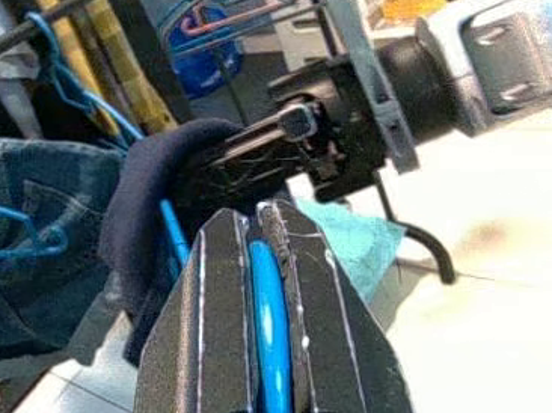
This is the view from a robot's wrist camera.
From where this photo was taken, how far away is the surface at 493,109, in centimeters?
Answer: around 25.5 cm
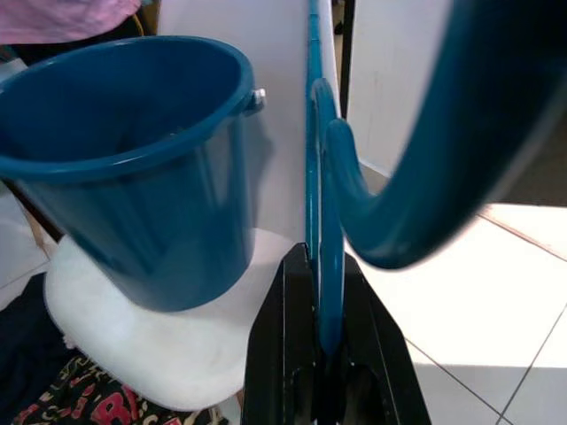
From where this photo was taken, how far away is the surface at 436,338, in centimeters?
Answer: around 83.3 cm
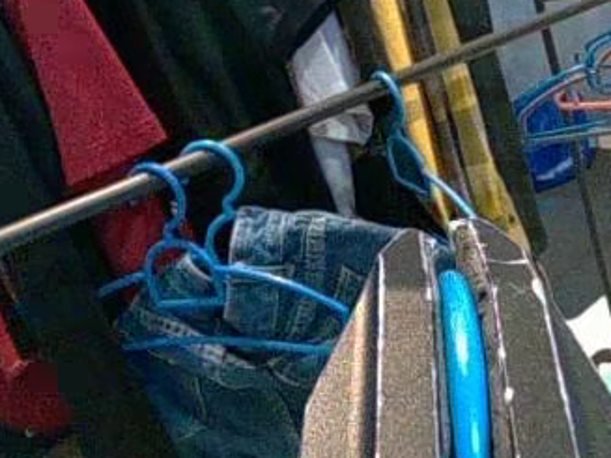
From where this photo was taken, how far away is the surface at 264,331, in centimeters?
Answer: around 57.9 cm
